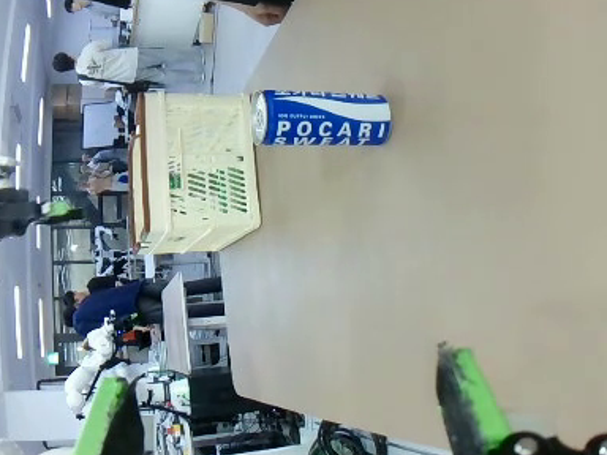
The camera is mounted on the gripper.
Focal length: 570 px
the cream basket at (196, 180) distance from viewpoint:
37.2 in.
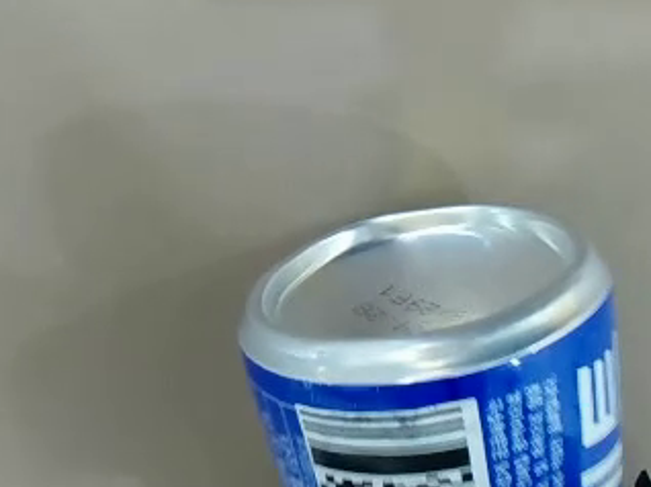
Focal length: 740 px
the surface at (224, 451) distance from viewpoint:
5.6 in.
